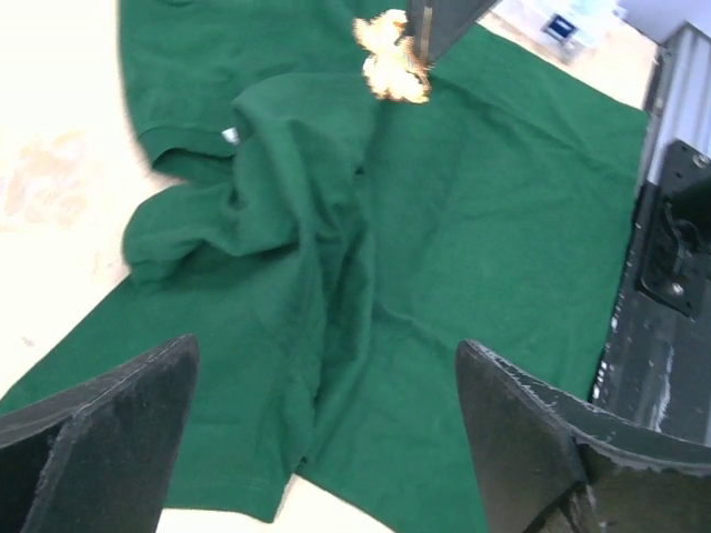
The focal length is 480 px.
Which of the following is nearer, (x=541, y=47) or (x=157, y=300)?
(x=157, y=300)

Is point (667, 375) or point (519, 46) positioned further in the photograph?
point (519, 46)

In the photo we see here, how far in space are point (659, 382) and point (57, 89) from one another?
557mm

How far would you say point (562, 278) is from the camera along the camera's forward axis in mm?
437

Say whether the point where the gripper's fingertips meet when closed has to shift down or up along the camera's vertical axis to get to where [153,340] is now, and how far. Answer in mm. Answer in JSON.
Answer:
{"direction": "down", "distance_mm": 24}

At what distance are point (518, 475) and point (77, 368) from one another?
29.6 centimetres

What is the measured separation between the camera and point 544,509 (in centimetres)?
8.4

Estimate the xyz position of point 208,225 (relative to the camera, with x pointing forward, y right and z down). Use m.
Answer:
(0.284, -0.088, -0.024)

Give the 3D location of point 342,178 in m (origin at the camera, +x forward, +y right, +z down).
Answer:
(0.291, -0.008, -0.053)

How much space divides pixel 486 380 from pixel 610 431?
4.0 cm

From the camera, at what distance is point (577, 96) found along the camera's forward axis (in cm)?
51.4

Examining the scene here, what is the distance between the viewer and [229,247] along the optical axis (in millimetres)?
269

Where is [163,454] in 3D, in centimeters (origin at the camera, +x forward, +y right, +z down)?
(12.1, -4.9, 4.8)

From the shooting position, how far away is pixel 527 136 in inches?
18.65

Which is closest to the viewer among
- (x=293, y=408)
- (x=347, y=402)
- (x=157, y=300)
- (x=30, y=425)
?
(x=30, y=425)

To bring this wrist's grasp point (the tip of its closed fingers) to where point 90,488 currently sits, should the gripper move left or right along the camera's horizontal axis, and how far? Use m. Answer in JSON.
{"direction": "left", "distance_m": 0.039}

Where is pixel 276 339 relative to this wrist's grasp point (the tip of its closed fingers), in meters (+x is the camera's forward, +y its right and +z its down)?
(0.114, -0.034, 0.015)

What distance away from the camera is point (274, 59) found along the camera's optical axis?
1.346ft

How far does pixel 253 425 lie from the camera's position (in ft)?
0.917

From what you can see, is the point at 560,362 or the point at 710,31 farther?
the point at 710,31

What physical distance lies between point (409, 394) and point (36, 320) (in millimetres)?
261

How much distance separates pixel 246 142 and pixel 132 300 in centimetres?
13.6

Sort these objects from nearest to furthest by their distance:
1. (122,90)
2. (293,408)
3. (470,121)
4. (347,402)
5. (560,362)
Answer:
(293,408) → (347,402) → (122,90) → (560,362) → (470,121)

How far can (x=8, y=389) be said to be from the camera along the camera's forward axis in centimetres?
29.0

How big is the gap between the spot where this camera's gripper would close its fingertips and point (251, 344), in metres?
0.124

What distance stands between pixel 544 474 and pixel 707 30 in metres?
0.752

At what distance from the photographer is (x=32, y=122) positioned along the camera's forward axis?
34.4 centimetres
